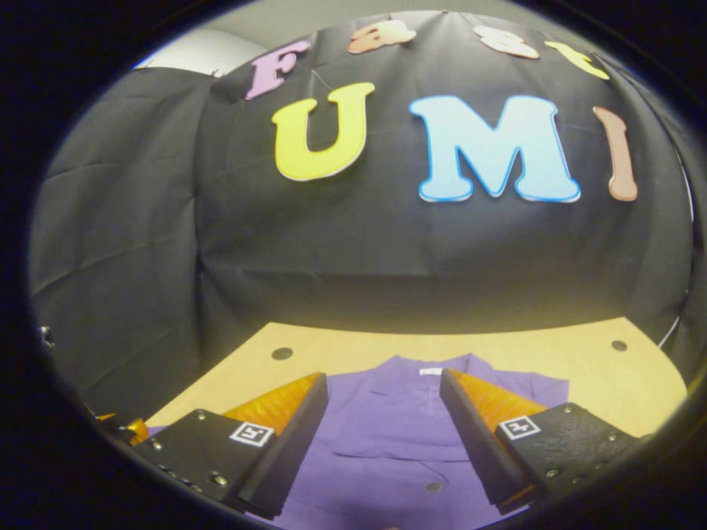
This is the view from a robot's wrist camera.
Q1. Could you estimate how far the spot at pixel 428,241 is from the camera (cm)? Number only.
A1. 46.9

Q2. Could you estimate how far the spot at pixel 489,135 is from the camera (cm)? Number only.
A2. 35.8

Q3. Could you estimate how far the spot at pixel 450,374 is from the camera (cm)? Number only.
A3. 12.1

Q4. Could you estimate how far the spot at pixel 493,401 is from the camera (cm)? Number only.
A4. 8.2

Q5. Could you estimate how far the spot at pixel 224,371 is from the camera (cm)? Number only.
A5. 42.9

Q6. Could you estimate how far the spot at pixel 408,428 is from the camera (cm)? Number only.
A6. 23.2

